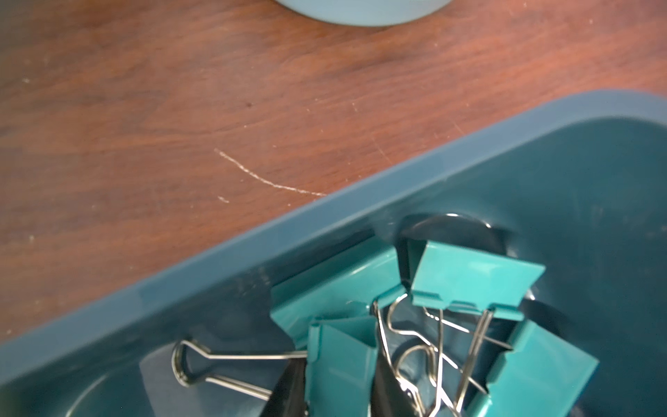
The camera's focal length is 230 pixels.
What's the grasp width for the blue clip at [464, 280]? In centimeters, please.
around 2.8 centimeters
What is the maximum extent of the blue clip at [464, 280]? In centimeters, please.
around 5.3 centimeters
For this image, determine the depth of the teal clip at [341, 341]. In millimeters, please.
around 76 millimeters
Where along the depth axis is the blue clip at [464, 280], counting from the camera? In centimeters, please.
around 9.7 centimeters
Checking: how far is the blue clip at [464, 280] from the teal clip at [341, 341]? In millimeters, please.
around 57 millimeters
